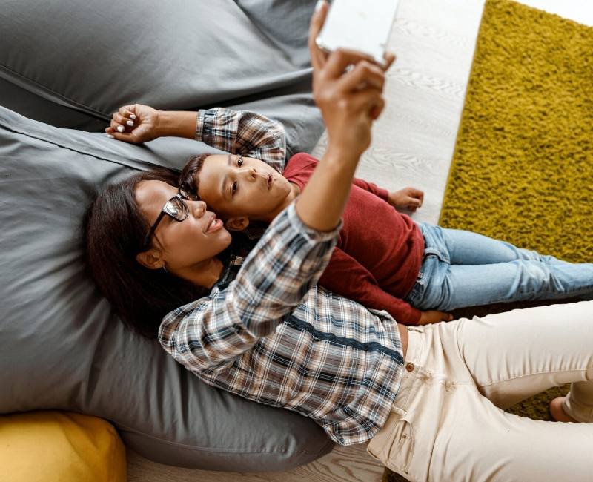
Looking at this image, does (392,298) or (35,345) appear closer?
(35,345)

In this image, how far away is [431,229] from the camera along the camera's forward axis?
4.27 ft

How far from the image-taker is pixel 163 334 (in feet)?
3.04

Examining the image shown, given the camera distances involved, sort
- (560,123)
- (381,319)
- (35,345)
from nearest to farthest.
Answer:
1. (35,345)
2. (381,319)
3. (560,123)

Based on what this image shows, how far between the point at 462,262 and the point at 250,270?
80cm

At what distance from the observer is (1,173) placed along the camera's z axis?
0.96 metres

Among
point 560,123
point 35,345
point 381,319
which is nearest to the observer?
point 35,345

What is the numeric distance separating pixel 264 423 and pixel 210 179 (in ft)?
1.77

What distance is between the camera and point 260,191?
104cm

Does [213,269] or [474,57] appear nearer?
[213,269]

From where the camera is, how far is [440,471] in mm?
973

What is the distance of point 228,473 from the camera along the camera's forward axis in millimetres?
1250

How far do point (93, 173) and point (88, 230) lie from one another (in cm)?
14

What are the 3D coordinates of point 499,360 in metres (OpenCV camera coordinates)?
(0.44, 0.26, 1.03)

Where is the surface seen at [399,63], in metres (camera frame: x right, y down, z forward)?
(0.35, -0.60, 1.62)

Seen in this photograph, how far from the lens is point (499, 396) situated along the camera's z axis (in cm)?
108

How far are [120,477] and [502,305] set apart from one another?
108 centimetres

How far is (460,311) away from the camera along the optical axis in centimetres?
134

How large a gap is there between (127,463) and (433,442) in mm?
771

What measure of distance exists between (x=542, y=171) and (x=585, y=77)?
41cm

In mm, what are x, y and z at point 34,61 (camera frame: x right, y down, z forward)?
(-620, -423, 1130)

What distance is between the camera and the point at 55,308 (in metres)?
0.94

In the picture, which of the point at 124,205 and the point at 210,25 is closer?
the point at 124,205
